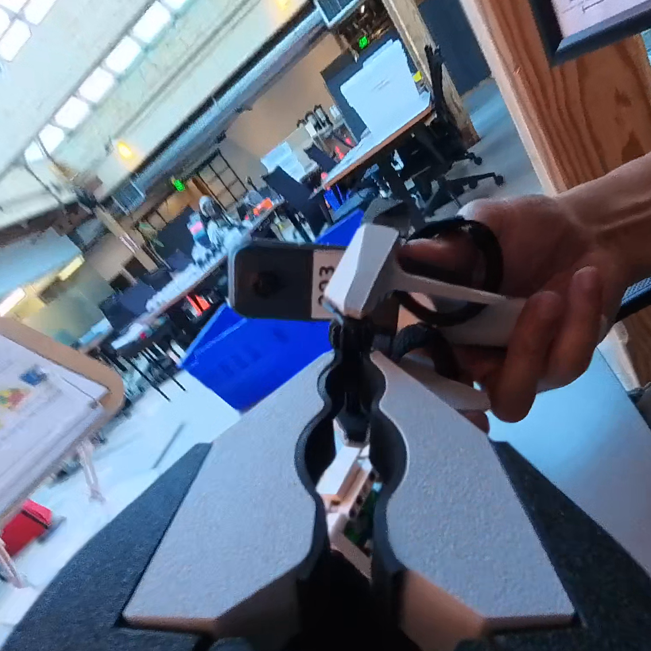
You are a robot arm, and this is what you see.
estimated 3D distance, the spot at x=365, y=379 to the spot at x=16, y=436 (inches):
22.4
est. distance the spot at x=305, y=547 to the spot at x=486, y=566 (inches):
1.1
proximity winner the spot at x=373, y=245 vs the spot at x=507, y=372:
spot at x=373, y=245
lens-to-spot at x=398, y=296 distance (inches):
7.9
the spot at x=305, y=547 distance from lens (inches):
2.7
